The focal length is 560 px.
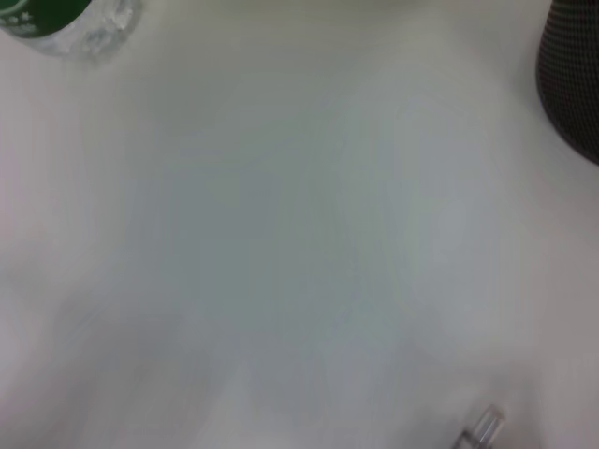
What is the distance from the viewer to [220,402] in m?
0.212

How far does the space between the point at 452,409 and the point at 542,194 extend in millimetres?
78

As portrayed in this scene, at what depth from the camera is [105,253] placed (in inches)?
9.18

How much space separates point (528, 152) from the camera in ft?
0.641

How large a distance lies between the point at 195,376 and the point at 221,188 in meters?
0.073

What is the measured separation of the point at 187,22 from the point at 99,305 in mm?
122

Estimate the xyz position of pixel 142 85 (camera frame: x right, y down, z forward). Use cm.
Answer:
(-6.8, -5.9, 23.9)

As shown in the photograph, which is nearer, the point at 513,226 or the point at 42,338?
the point at 513,226

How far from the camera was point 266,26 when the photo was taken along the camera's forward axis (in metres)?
0.228

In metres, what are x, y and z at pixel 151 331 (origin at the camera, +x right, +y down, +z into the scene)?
(-0.061, 0.041, 0.223)

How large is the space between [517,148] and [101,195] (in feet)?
0.536

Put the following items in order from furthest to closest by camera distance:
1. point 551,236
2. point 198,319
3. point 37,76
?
point 37,76
point 198,319
point 551,236

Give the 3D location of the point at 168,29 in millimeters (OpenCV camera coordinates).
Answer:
(-57, -82, 239)

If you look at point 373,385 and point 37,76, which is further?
point 37,76

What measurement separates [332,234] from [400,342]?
0.046 meters

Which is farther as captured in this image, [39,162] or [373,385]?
[39,162]

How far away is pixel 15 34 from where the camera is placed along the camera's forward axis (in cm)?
21.5

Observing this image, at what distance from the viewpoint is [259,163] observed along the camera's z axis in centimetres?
22.1

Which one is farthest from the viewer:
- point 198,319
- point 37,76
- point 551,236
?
point 37,76

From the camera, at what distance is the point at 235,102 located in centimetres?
22.7

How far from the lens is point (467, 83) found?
20.4cm

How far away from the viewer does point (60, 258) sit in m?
0.238

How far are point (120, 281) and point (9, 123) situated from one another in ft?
0.303
